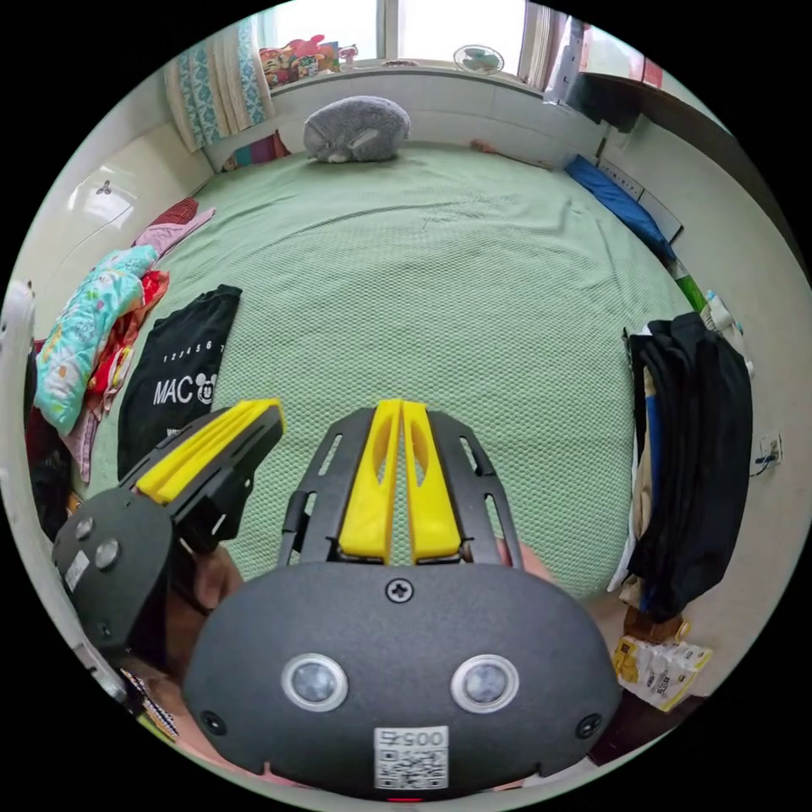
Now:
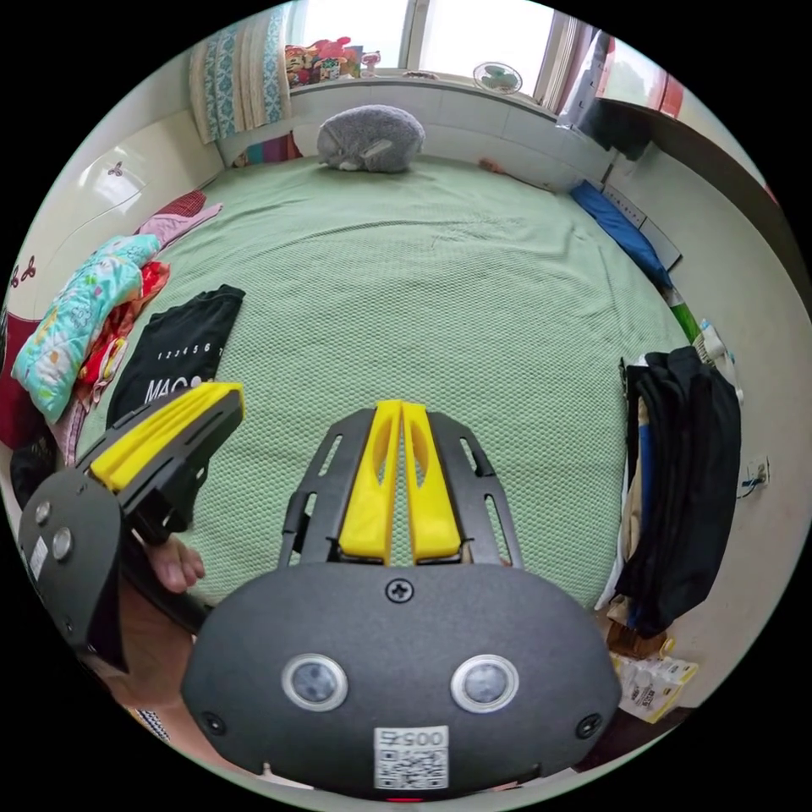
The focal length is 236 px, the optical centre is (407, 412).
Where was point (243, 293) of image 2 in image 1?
[240, 291]
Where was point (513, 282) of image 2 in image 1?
[508, 258]
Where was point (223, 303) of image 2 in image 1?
[221, 302]
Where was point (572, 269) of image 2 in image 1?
[569, 242]
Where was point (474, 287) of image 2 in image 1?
[468, 265]
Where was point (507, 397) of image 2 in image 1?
[506, 372]
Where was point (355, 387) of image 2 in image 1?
[352, 371]
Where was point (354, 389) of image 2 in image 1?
[352, 373]
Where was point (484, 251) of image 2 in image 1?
[477, 230]
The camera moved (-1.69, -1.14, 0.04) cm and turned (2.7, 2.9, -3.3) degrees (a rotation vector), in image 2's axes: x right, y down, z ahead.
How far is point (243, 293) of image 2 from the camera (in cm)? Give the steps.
Match in image 1: (240, 291)
Lens distortion: too large to triangulate
Depth by eye: about 30.8 cm
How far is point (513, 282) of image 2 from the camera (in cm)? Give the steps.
Match in image 1: (508, 258)
Lens distortion: too large to triangulate
Depth by eye: about 38.1 cm
